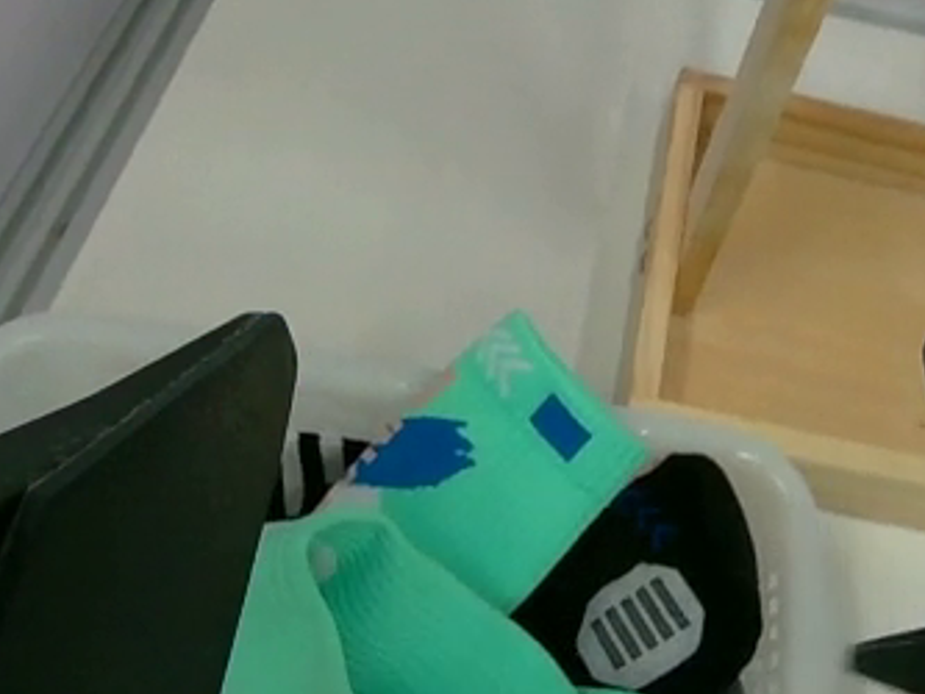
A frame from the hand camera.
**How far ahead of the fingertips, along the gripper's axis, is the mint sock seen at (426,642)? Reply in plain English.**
The along-axis distance from the fingertips to the mint sock seen at (426,642) works out to 4.6 centimetres.

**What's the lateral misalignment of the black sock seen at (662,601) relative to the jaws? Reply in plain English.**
The side offset from the fingertips to the black sock seen at (662,601) works out to 2.6 centimetres right.

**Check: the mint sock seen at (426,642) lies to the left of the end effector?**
Yes.

